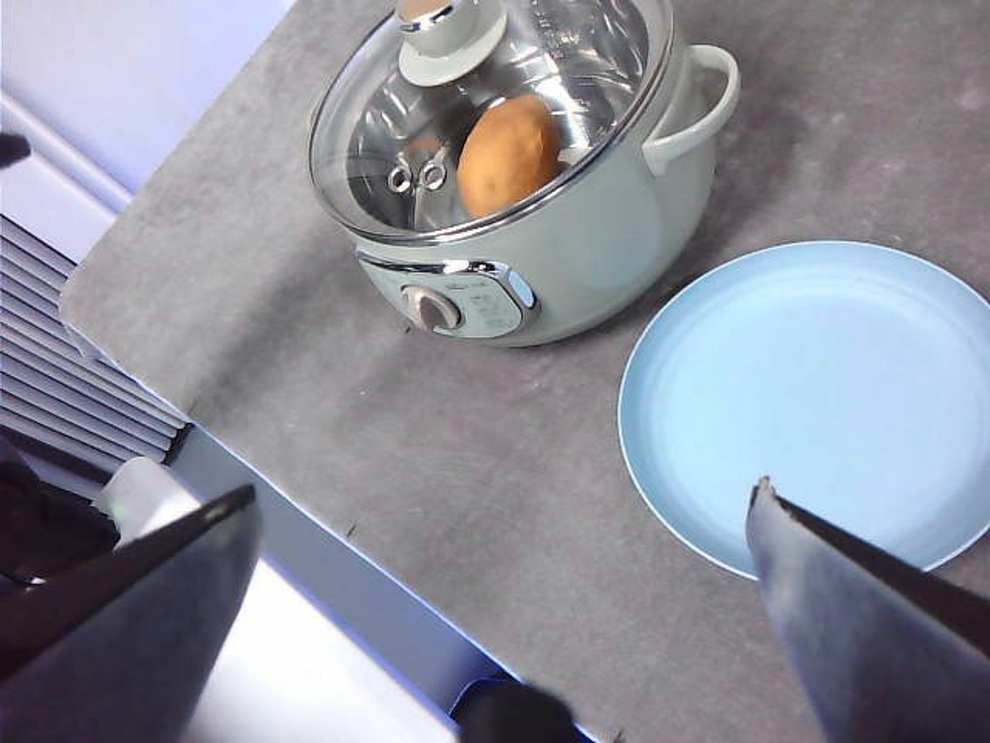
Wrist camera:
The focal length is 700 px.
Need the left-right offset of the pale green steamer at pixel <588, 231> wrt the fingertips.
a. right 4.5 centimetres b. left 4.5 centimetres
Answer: a
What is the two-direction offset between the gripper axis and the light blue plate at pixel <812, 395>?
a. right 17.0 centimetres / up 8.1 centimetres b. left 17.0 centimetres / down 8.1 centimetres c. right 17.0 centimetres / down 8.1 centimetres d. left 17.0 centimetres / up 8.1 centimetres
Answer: c
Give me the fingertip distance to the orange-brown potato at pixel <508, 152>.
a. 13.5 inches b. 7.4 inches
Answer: a
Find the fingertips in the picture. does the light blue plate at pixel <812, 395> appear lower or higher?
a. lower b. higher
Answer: b
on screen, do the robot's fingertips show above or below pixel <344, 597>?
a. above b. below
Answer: a
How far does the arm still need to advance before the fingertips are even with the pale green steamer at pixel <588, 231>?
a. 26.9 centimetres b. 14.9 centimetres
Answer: a
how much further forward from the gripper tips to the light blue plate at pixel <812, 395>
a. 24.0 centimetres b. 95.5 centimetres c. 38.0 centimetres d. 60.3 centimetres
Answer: a
